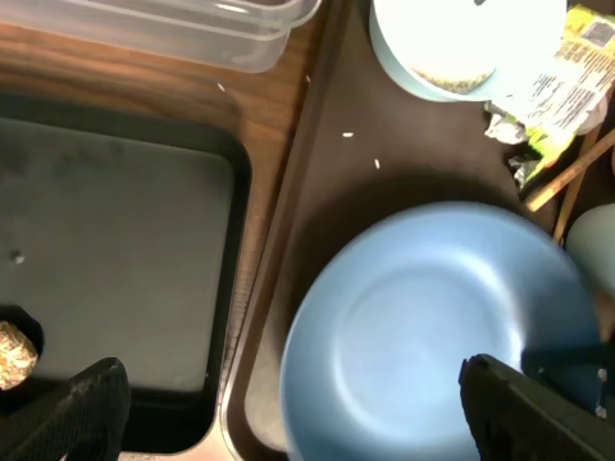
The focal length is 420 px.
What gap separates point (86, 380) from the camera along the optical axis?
78 millimetres

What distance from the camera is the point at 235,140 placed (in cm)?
26.8

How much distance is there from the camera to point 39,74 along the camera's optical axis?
25.0 centimetres

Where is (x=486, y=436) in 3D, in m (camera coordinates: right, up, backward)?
(0.037, -0.043, -0.087)

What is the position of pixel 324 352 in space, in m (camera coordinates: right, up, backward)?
(0.011, -0.080, -0.271)

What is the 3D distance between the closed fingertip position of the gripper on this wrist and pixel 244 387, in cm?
19.7

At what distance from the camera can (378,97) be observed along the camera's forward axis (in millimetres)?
283

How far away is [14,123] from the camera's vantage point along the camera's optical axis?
0.25 meters

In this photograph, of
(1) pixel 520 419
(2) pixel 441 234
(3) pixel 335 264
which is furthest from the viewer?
(2) pixel 441 234

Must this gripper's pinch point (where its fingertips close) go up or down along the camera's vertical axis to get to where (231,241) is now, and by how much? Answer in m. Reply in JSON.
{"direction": "up", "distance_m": 0.027}

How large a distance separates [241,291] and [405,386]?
0.434 ft

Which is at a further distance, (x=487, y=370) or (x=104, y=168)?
(x=104, y=168)

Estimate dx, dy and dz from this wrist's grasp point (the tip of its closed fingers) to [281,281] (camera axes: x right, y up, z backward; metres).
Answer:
(-0.014, 0.000, -0.182)

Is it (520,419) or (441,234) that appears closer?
(520,419)

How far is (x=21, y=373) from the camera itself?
24.1 cm

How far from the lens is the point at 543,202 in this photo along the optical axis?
0.971 feet

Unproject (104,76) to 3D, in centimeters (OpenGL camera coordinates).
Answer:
(-12.7, 9.7, -25.6)

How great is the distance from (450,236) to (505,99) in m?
0.09

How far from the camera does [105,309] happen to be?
0.853 feet

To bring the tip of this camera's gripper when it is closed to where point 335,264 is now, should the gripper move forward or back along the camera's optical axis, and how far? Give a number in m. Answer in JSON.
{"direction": "forward", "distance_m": 0.151}

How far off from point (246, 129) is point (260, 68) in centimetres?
4.1

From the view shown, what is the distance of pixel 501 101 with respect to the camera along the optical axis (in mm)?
260

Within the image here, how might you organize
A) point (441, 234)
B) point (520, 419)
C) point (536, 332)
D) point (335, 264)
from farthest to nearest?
point (536, 332)
point (441, 234)
point (335, 264)
point (520, 419)

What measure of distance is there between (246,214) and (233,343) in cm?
8.5

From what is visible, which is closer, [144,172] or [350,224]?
[144,172]

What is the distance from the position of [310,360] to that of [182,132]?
0.542ft

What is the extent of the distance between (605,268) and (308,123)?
211 mm
